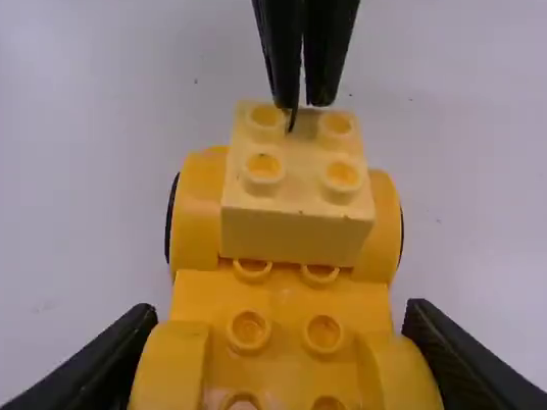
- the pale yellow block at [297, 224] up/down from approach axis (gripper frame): Up by 27 mm.
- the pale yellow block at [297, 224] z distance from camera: 85 mm.
